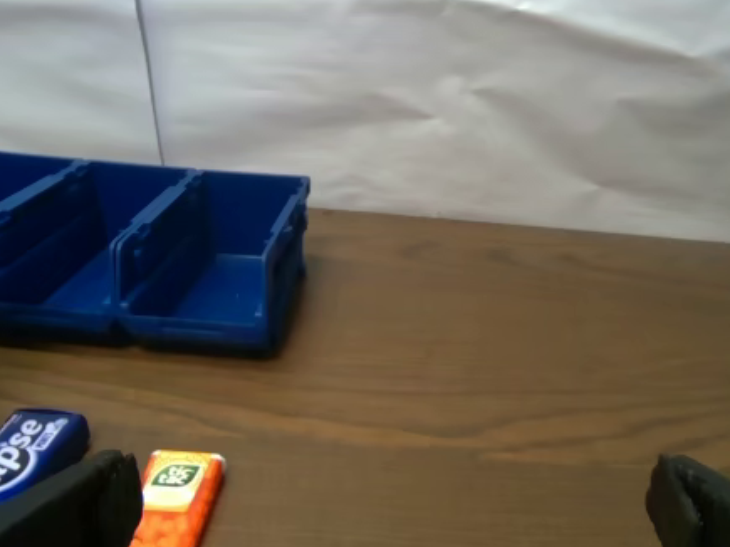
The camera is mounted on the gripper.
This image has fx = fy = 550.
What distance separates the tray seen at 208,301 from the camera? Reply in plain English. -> 44.0 cm.
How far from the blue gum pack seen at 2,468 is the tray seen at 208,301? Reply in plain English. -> That's roughly 19.4 cm.
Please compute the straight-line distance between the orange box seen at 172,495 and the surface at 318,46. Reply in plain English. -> My estimate is 41.2 cm.
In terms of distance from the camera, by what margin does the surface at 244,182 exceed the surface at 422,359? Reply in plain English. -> It's 7.8 cm farther away.
